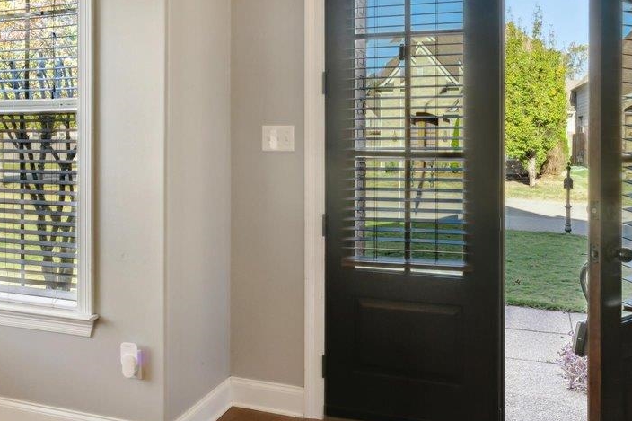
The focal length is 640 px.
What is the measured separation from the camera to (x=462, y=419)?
294cm

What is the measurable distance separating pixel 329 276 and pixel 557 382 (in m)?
1.95

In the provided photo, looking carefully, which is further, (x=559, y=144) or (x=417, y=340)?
(x=559, y=144)

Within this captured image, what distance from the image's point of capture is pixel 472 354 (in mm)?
2889

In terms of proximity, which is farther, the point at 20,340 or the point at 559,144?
the point at 559,144

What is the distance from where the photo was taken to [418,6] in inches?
109

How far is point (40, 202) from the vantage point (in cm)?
278

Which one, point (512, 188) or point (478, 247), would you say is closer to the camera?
point (478, 247)

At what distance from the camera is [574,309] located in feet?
18.2

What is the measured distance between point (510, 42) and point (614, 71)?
13.0 feet

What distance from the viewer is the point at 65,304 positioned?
9.10 ft

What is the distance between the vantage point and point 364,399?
3.05m

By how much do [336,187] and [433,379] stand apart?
96 centimetres

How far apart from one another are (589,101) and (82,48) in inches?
78.0

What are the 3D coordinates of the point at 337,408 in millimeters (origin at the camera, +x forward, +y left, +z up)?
(3087, -91, -911)

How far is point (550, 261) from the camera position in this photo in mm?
6100

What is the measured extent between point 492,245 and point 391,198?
0.47 meters

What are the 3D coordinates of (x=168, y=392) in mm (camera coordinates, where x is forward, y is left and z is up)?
(2685, 614, -740)

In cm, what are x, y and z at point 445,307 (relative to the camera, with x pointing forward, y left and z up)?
(291, -57, -42)

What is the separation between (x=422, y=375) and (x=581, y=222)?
3795 millimetres

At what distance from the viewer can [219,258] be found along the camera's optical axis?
10.0 ft
